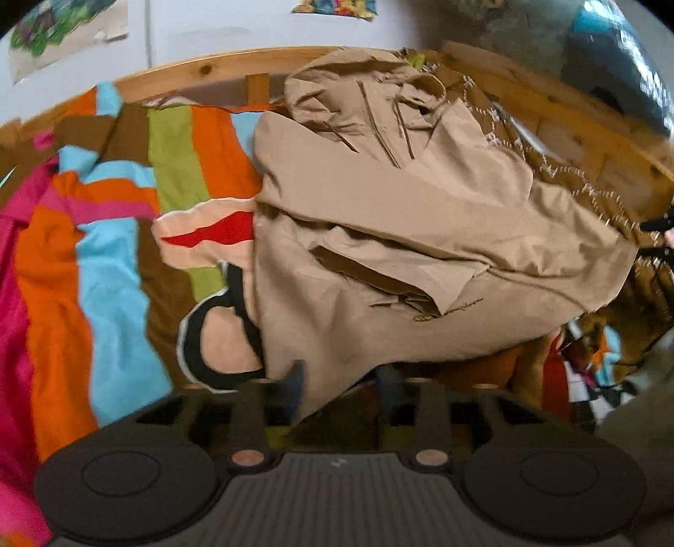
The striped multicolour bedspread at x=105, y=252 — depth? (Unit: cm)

20.7 cm

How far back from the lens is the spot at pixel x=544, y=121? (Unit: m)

0.561 m

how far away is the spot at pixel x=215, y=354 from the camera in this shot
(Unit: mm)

230 mm

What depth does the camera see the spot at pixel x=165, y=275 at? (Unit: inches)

10.2 in

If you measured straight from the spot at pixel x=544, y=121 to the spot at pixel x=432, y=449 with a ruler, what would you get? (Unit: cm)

81.4 cm

